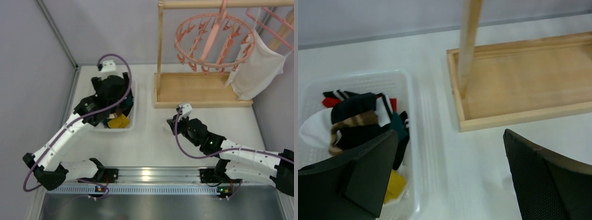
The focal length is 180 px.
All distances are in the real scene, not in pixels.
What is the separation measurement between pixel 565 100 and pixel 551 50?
174 millimetres

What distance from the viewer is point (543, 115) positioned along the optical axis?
45.4 centimetres

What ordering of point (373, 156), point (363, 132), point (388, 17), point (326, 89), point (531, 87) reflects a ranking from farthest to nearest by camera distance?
point (388, 17)
point (531, 87)
point (326, 89)
point (363, 132)
point (373, 156)

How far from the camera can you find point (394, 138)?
0.14m

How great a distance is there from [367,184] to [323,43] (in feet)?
2.28

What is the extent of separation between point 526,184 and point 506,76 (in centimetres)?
48.5

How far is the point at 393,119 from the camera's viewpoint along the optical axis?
1.376ft

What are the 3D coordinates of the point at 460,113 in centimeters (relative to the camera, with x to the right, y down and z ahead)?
(3.8, 1.0, 45.2)

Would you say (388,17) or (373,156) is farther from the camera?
(388,17)

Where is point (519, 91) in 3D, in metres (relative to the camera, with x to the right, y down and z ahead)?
(0.218, -0.055, 0.524)

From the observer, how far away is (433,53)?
0.59 m

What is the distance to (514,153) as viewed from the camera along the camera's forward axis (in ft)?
0.40

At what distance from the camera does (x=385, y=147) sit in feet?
0.41

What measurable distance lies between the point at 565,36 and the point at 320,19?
741mm

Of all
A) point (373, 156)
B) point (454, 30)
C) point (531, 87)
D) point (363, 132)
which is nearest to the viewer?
point (373, 156)

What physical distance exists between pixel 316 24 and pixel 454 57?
1.449ft

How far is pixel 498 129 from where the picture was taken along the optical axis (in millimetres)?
486

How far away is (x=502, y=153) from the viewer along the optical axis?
461 millimetres

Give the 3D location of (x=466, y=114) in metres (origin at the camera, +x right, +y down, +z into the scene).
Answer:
(0.059, 0.013, 0.500)

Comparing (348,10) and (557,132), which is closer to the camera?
(557,132)

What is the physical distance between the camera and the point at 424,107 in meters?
0.52

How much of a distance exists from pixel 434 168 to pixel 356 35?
1.694ft

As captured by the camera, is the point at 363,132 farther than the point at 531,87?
No
